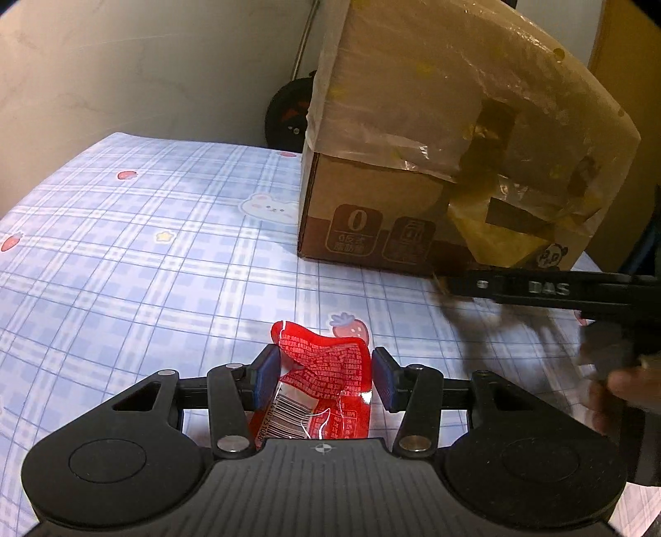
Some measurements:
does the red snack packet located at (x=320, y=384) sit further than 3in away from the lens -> Yep.
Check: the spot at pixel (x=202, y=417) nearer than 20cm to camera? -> Yep.
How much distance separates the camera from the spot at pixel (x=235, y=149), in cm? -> Approximately 40.1cm.
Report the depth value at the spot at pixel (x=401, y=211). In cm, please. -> Approximately 21.5cm.
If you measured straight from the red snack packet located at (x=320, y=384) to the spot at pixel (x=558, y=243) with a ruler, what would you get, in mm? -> Approximately 260mm.
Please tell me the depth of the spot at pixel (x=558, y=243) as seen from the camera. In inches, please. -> Approximately 9.1in.
